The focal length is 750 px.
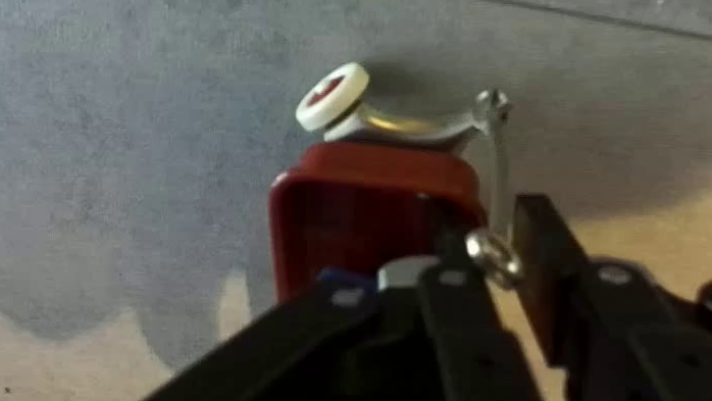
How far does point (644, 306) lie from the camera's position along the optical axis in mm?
120

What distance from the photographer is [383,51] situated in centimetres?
19.0

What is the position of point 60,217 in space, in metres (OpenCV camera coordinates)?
(-0.100, 0.006, 0.255)

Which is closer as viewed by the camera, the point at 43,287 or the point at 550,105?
the point at 550,105

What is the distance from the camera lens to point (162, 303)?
0.269m

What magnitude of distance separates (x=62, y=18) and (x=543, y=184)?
0.461 feet

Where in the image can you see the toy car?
(372,165)

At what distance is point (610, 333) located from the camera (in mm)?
116

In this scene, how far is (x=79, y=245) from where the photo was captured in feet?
0.855

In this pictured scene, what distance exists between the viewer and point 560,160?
197mm

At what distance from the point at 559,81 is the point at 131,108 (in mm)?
122

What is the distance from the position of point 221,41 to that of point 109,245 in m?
0.095

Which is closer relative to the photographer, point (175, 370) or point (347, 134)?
point (347, 134)

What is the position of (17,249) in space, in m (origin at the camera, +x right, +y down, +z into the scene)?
(-0.122, 0.017, 0.270)

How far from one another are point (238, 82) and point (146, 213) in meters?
0.064

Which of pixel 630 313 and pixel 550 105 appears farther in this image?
pixel 550 105

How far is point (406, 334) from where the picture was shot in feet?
0.398

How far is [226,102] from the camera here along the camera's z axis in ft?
0.691
